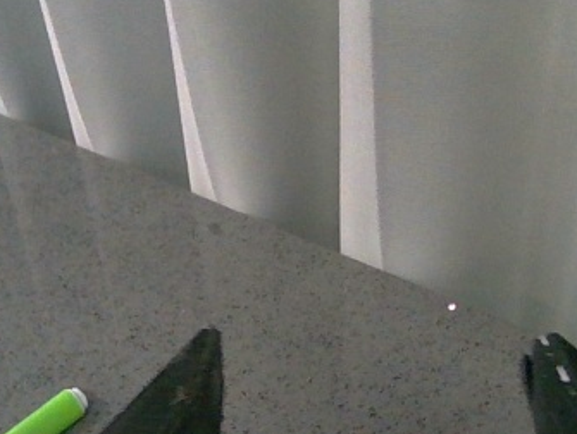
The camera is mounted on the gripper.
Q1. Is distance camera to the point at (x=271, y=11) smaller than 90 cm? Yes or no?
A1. Yes

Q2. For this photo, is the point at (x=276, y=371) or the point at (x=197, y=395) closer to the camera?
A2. The point at (x=197, y=395)

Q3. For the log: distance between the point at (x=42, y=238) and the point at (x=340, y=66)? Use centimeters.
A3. 27.1 cm

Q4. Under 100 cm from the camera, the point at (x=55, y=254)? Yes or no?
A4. Yes

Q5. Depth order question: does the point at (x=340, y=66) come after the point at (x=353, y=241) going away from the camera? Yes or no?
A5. No

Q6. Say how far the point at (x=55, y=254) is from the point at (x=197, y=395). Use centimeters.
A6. 44.3 cm

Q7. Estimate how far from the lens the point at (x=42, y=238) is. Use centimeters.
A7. 51.7 cm

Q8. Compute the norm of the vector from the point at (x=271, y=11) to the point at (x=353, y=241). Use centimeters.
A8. 15.9 cm

